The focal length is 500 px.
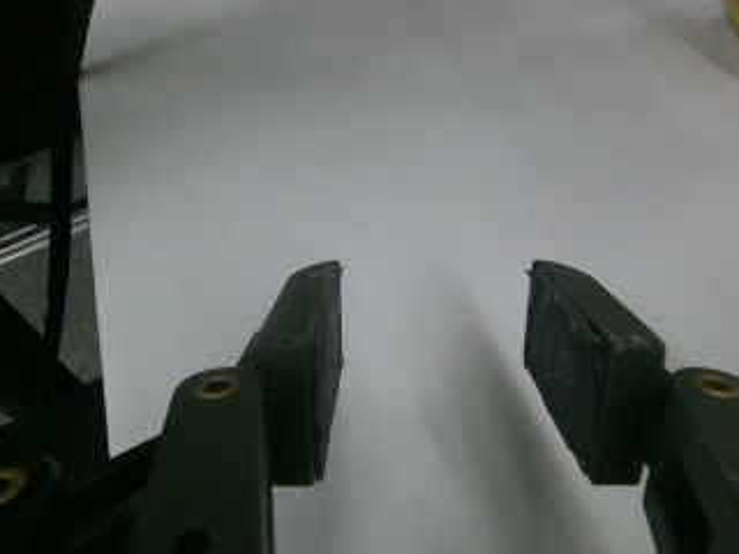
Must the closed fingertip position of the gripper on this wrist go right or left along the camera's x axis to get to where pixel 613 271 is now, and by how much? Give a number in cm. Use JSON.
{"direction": "right", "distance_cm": 5.3}

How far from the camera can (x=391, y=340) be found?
14.1 cm

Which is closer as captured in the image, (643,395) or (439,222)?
(643,395)

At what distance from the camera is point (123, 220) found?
19.0 cm

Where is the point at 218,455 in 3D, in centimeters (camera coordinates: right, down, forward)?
(-1.7, 2.0, 5.7)

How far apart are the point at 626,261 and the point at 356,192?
0.087 metres

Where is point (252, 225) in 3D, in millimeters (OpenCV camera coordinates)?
(-40, -18, 175)

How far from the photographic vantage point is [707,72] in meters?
0.166

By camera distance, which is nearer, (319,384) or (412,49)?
(319,384)

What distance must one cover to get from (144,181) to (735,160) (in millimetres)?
205

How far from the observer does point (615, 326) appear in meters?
0.071

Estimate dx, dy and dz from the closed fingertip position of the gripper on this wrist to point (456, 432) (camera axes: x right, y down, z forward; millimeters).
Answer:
(7, 32, 12)

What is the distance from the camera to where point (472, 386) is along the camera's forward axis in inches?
5.08

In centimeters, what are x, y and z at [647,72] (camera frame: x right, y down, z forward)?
(9.8, -7.2, 17.1)

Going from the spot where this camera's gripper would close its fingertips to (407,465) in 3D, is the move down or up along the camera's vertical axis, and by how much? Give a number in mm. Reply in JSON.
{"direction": "down", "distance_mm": 40}

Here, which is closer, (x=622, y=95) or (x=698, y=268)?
(x=698, y=268)

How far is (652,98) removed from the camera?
165 millimetres

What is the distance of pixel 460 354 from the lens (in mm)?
134

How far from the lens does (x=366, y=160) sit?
0.585 ft

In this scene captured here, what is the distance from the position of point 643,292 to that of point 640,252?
0.013 meters

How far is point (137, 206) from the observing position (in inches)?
7.56

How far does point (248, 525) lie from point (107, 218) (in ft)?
0.570

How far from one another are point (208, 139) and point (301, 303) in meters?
0.141

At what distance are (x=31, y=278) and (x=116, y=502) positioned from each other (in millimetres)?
1256

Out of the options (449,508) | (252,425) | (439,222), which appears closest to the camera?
(252,425)

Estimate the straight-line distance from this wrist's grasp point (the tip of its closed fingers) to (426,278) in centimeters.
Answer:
3.8

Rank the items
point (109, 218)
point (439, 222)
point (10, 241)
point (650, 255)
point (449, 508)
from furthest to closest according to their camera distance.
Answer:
point (10, 241)
point (109, 218)
point (439, 222)
point (650, 255)
point (449, 508)
